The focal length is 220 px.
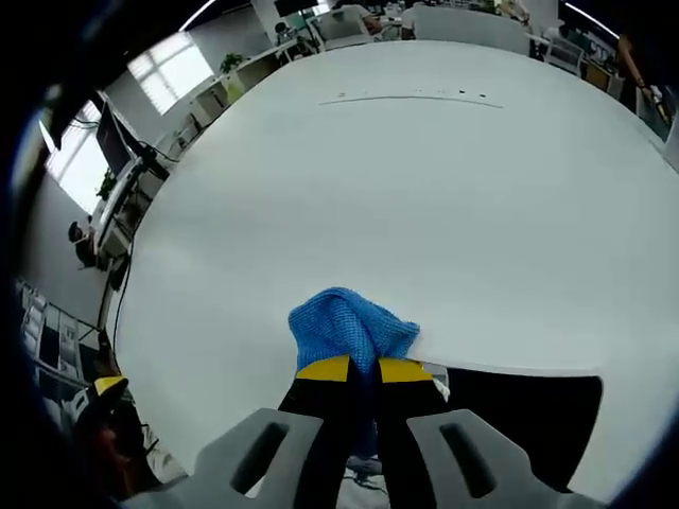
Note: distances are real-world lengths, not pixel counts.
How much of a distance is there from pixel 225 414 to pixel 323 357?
123mm

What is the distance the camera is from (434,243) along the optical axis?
0.155 meters

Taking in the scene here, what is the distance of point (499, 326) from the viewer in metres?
0.118

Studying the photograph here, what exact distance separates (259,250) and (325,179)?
0.093 m

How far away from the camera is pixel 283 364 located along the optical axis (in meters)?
0.143

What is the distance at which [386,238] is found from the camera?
0.546 ft

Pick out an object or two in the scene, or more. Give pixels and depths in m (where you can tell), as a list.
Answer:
- blue cloth (344,325): 0.105 m
- mirror (532,414)

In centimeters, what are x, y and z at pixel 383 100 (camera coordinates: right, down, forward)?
(4.6, -23.0, 26.4)

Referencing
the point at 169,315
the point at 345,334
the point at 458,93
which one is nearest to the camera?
the point at 345,334

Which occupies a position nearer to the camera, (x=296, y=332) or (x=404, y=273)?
(x=296, y=332)

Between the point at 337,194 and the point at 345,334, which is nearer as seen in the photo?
the point at 345,334

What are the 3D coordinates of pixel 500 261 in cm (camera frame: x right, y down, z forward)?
(10.7, 0.2, 13.6)

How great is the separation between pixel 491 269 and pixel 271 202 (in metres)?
0.210

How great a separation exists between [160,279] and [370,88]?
436mm

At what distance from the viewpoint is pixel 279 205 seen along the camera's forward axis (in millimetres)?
211

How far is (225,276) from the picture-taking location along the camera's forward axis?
0.190m

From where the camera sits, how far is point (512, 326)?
0.115 m

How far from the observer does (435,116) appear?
22.3 cm
